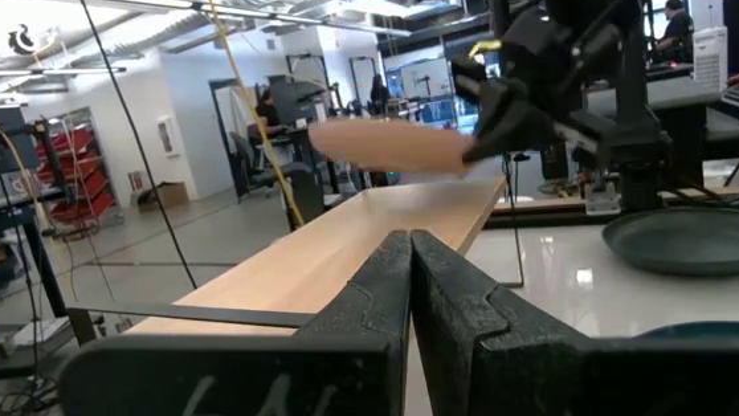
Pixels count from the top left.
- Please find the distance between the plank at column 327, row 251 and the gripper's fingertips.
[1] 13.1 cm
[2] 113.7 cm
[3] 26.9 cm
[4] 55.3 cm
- [3] 26.9 cm
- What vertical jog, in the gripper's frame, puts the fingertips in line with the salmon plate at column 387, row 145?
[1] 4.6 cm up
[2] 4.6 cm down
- [2] 4.6 cm down
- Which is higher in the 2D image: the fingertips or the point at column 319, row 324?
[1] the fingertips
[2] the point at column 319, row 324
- [1] the fingertips
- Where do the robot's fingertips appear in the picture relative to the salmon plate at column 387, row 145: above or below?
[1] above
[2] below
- [2] below
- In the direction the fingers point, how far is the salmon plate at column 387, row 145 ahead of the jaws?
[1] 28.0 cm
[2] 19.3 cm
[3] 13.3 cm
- [1] 28.0 cm
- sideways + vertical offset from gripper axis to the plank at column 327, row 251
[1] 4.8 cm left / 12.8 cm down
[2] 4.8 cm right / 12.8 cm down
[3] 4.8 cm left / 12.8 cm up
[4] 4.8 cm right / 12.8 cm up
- [1] 4.8 cm left / 12.8 cm down
